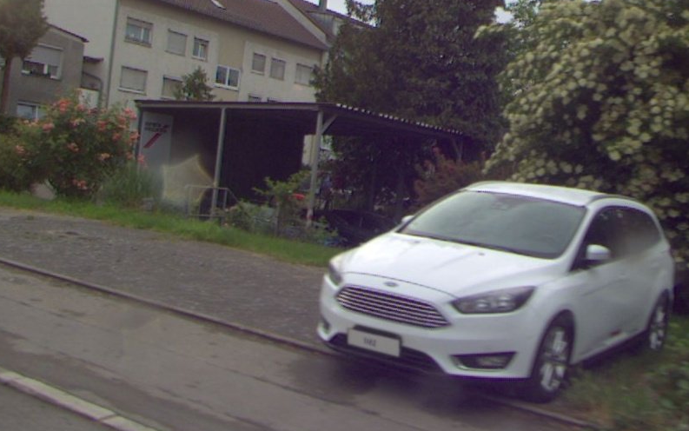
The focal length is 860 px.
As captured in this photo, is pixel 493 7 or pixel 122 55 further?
pixel 122 55

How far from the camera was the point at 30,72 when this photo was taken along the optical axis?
1590 inches

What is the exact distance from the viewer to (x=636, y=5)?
10486 mm

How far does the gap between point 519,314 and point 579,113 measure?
21.3ft

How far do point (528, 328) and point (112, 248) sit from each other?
7.21 metres

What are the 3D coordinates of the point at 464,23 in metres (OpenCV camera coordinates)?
(4.28, -6.58, 29.92)

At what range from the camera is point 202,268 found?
1038 cm

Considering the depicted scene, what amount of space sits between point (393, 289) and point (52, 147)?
13530 mm

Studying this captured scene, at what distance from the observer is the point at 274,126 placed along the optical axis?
2949 centimetres

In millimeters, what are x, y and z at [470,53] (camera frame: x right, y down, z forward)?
(4440, -5438, 29483)

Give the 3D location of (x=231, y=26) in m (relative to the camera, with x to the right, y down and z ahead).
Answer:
(-7.01, -11.47, 54.73)

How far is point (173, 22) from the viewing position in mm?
51187

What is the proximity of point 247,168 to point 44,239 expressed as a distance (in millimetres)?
20309

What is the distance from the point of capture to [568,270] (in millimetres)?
6052

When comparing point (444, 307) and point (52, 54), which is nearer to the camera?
point (444, 307)

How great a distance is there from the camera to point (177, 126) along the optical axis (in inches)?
1124

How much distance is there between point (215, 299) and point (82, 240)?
12.3 ft

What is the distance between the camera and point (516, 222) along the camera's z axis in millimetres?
7773

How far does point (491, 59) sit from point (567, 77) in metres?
18.8

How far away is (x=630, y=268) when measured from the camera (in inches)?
275

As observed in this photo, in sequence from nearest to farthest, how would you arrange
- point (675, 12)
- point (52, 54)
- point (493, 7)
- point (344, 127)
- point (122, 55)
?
point (675, 12), point (344, 127), point (493, 7), point (52, 54), point (122, 55)

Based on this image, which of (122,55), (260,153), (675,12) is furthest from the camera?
(122,55)

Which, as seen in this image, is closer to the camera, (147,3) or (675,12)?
(675,12)
